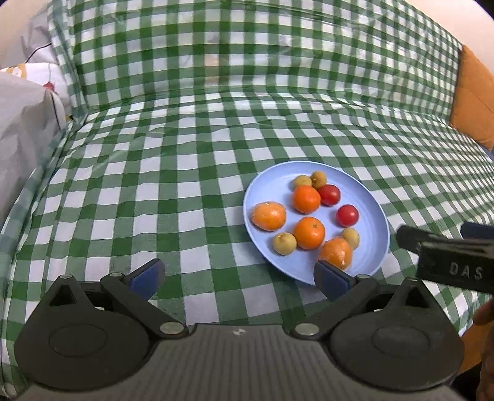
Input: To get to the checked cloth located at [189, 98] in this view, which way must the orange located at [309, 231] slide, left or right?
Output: Left
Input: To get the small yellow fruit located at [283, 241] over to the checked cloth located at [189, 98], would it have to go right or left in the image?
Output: Left
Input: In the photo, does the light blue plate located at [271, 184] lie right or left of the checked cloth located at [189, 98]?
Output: Right
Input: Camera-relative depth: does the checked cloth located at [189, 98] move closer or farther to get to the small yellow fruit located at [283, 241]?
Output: Closer
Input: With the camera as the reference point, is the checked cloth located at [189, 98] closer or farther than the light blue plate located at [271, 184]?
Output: Farther
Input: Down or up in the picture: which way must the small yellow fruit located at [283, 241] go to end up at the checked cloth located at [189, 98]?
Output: Up
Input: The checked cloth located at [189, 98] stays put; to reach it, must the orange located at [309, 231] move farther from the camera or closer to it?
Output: Farther
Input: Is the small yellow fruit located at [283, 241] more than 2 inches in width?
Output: No
